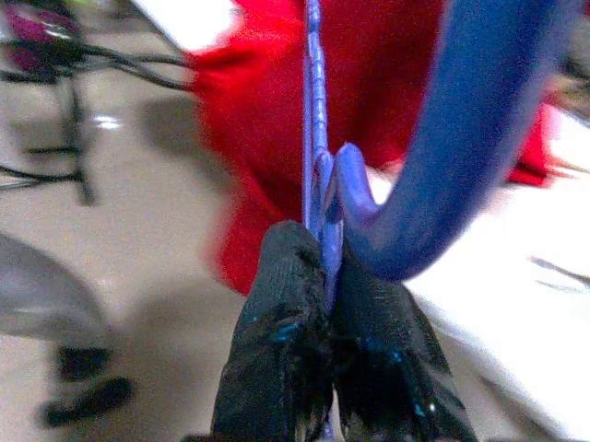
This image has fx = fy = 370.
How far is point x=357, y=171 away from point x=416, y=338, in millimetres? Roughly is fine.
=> 29 millimetres.
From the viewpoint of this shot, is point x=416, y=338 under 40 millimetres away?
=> No.
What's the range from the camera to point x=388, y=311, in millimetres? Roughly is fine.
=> 63 millimetres.
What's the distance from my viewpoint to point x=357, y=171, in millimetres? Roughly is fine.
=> 63 millimetres.
